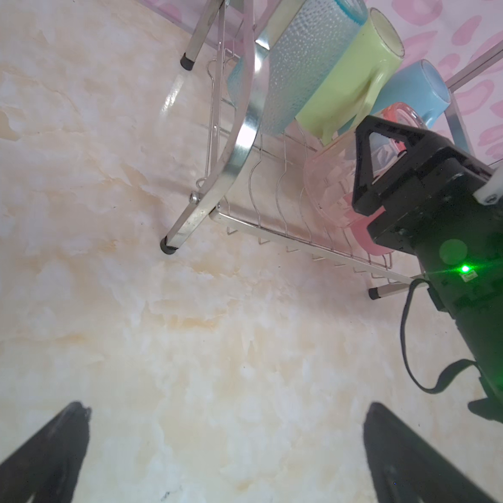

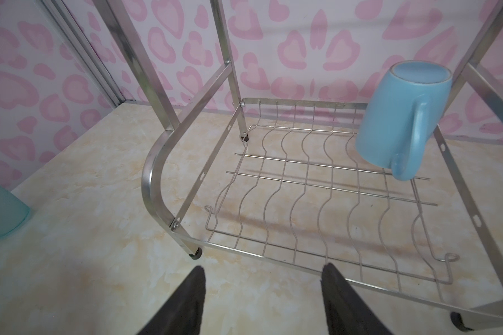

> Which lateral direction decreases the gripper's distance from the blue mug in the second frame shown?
right
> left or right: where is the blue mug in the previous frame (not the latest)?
right
